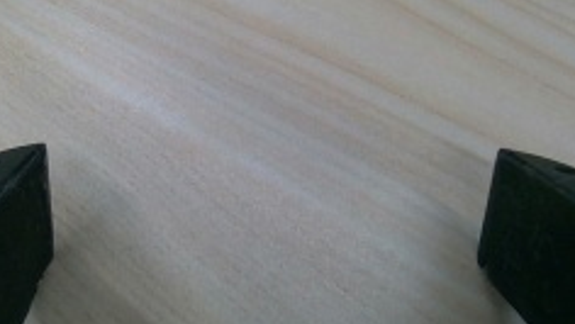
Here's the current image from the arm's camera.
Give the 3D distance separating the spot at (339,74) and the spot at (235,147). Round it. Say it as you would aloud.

Three centimetres

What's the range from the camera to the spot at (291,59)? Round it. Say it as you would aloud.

Twelve centimetres

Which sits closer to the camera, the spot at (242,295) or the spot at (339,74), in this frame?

The spot at (242,295)

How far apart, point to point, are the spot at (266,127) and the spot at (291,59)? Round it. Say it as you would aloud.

Two centimetres

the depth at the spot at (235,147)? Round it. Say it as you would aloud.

Eleven centimetres

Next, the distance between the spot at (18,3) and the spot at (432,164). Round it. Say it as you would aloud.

Ten centimetres

